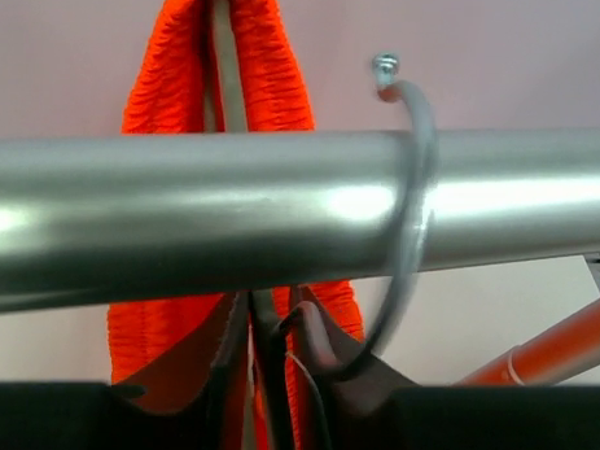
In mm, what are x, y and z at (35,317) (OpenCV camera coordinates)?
(-277, 96, 513)

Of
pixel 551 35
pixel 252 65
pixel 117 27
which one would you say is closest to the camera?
pixel 252 65

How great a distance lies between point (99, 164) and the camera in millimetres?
85

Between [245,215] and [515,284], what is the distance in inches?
26.80

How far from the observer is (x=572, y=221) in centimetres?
10.7

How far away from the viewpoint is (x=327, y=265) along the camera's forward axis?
3.86 inches

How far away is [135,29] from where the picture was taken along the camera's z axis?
387 millimetres

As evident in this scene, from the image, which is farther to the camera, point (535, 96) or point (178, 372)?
point (535, 96)

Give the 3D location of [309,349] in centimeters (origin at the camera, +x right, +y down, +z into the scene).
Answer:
(0.2, 2.4, 9.6)

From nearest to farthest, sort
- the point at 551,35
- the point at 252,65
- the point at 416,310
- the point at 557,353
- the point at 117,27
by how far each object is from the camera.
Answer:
the point at 252,65, the point at 557,353, the point at 117,27, the point at 551,35, the point at 416,310

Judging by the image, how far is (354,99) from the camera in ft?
1.596

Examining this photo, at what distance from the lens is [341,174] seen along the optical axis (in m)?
0.096

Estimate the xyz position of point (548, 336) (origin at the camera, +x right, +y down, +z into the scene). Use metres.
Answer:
(0.101, 0.045, 0.207)

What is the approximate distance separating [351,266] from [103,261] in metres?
0.047

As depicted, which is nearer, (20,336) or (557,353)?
(557,353)

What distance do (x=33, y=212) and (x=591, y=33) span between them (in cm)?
51.3

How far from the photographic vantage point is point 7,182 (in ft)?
0.260

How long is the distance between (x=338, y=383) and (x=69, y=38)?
39.8cm

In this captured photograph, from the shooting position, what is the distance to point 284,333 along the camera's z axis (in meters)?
0.124

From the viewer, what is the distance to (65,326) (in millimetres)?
514

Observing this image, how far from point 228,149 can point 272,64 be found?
69 mm

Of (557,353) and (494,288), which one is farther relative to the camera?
(494,288)

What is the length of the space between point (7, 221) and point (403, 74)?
437 millimetres
